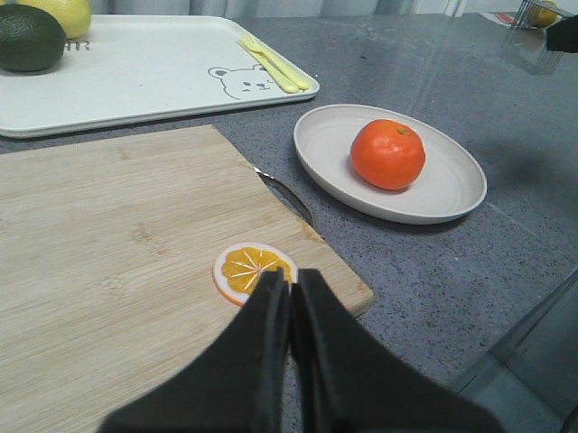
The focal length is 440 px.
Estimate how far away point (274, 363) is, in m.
0.08
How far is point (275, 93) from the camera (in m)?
0.56
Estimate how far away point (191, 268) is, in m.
0.30
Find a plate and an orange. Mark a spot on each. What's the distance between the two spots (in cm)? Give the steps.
Plate: at (450, 187), depth ≈ 46.5 cm
Orange: at (386, 153), depth ≈ 40.6 cm
Gap in the image plane ≈ 8.5 cm
Depth gap = 46.5 − 40.6 = 5.9 cm
Total distance = √(gap in the image plane² + depth gap²) = √(8.5² + 5.9²) = 10.3 cm
